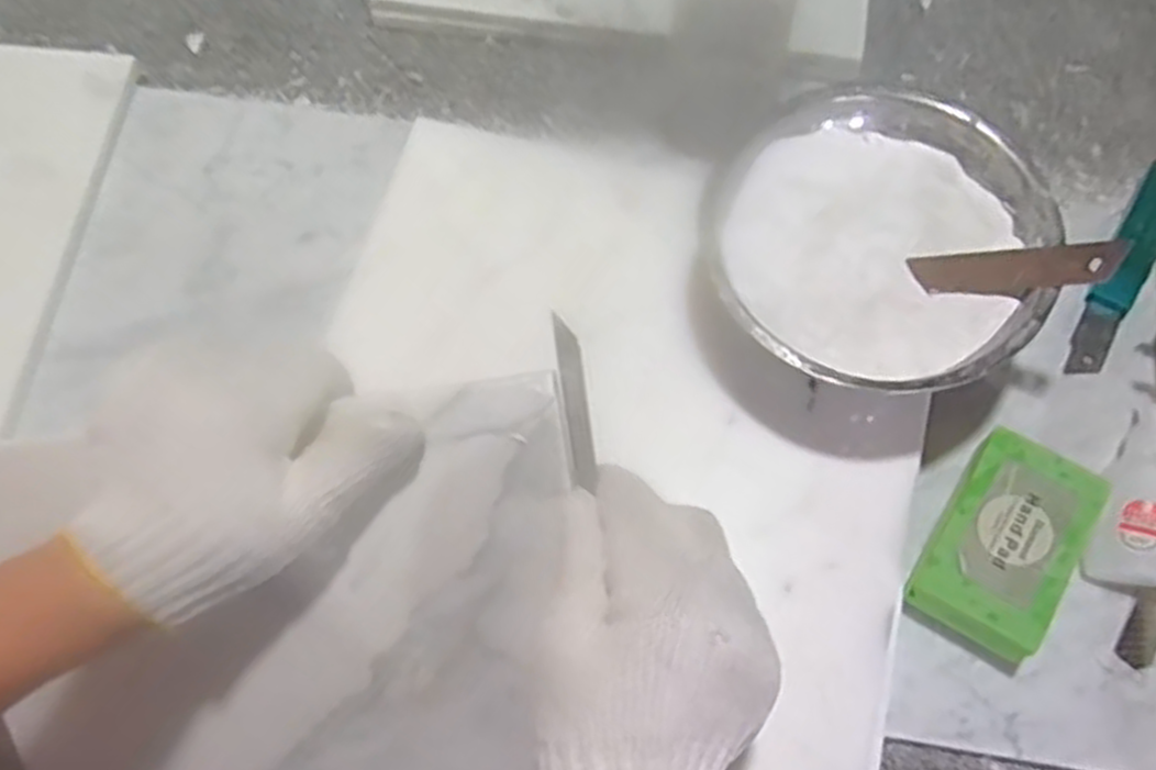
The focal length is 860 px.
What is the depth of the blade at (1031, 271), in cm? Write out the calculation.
Edges: (909, 271), (1127, 253)
True size ≈ 10.1 cm
Size in pixels = √((1127 - 909)² + (271 - 253)²) = 219 px
Distance = focal length · true size / size in pixels = 860 · 10.1 / 219 = 39.7 cm
